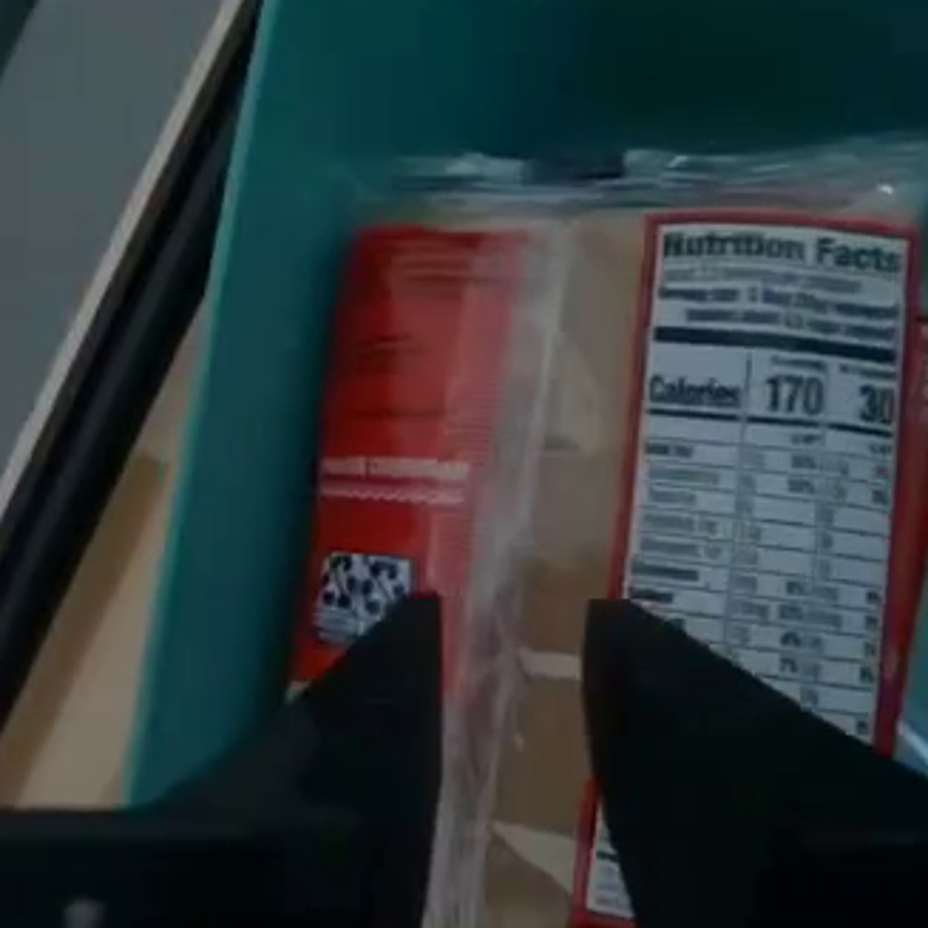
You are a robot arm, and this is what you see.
For the fingers to point straight at the top bag at pixel [779, 393], how much horizontal and vertical travel is needed? 0.051 m right, 0.013 m up.
After going 0.1 m forward, am I still short of the top bag at pixel [779, 393]? Nope.
